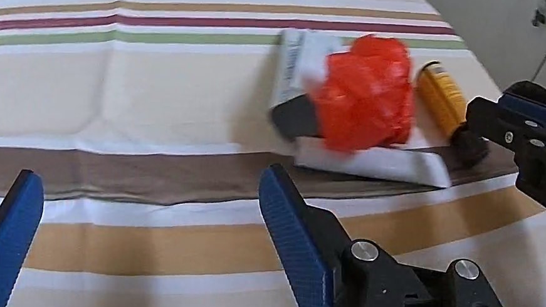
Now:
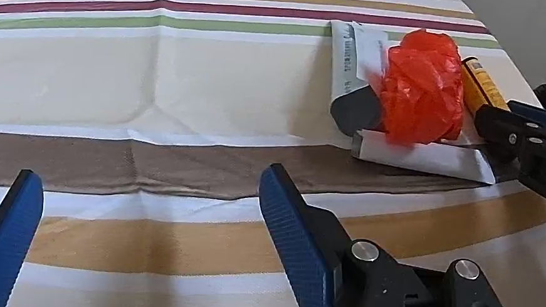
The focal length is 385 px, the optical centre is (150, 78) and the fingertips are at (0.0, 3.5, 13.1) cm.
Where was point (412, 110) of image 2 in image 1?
[347, 117]
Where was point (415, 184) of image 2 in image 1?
[360, 189]
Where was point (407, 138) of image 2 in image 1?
[344, 144]
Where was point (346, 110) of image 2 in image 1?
[286, 118]
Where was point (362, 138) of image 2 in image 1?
[301, 145]
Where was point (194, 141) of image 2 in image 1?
[135, 150]
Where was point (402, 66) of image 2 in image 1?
[338, 72]
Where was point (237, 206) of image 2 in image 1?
[172, 211]
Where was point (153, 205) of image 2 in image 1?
[95, 210]
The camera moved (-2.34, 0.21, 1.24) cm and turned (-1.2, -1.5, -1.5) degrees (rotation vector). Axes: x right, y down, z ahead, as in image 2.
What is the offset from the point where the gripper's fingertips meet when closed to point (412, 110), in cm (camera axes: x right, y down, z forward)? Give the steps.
In image 1: (347, 117)
Lens distortion: too large to triangulate
Depth: about 13.7 cm
Right of the camera: about 11.2 cm
Down from the camera: about 1.4 cm
From the fingertips = (right, down, depth) - fingertips = (11.2, 1.4, 13.7) - (0.0, 3.5, 13.1) = (11.2, -2.1, 0.6) cm
Would closing now pinch that exact spot? no
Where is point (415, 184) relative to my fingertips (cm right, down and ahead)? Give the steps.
In image 1: (360, 189)
Lens distortion: too large to triangulate
Depth: about 15.1 cm
Right of the camera: about 13.0 cm
Down from the camera: about 5.2 cm
From the fingertips = (right, down, depth) - fingertips = (13.0, 5.2, 15.1) - (0.0, 3.5, 13.1) = (13.0, 1.7, 2.0) cm
Would closing now pinch that exact spot? no
